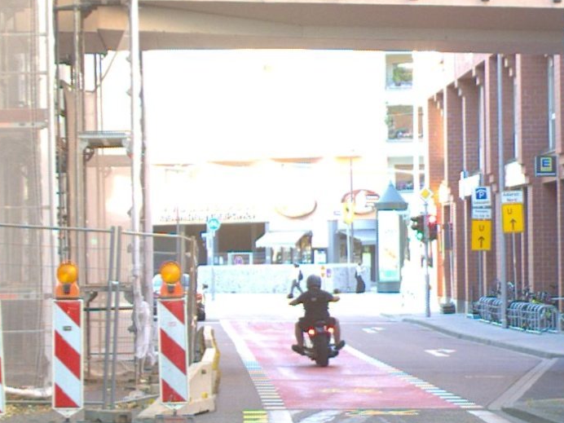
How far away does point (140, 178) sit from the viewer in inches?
1606

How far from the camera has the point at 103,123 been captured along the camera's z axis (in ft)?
121

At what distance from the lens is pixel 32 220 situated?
31.9 m

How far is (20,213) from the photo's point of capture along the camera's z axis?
104 feet

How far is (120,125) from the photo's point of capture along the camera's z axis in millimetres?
41347

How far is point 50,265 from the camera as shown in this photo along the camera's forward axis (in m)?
32.2

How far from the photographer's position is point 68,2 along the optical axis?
3263 cm

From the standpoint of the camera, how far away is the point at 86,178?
3992cm
